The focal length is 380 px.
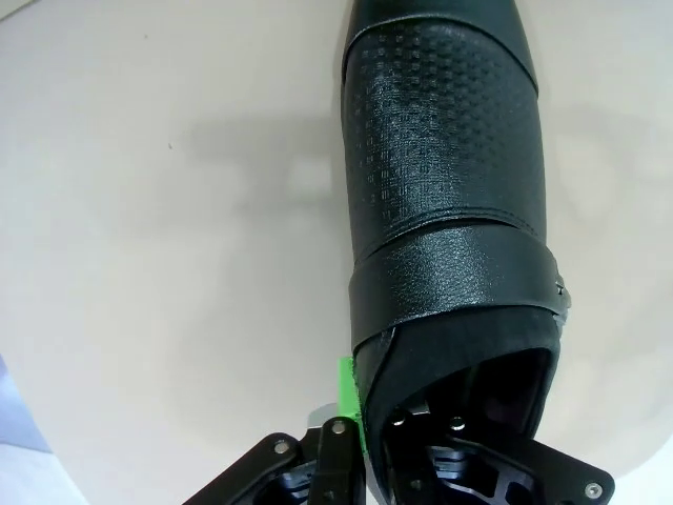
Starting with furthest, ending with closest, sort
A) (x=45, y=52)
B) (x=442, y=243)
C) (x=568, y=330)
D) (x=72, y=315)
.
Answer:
1. (x=568, y=330)
2. (x=72, y=315)
3. (x=45, y=52)
4. (x=442, y=243)

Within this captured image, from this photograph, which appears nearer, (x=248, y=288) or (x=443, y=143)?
(x=443, y=143)

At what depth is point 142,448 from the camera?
21.3cm

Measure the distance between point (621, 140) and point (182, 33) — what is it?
245mm

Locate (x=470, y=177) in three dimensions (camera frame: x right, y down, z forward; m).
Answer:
(0.038, -0.024, 0.107)

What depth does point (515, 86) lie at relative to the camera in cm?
12.1

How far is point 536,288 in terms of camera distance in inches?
3.70

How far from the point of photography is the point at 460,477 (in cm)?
9.1

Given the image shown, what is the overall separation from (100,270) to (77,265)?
0.016m

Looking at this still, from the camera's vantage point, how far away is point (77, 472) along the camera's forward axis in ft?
0.723

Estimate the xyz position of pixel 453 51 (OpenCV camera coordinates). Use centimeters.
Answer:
(3.9, -7.1, 11.3)

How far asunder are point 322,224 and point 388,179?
0.072 m

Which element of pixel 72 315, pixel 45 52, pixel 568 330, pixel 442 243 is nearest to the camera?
pixel 442 243

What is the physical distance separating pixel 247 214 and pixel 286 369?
8.6 centimetres

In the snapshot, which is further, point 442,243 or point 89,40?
point 89,40

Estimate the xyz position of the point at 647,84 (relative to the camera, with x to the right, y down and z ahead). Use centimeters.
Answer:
(19.4, -11.1, 16.6)

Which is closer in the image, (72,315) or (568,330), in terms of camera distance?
(72,315)

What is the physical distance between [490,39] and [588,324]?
19.1 cm

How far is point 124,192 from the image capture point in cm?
16.3

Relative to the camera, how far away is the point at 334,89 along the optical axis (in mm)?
159

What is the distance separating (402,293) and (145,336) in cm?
15.5

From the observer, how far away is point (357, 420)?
0.111 m

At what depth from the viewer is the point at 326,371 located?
20.3 centimetres
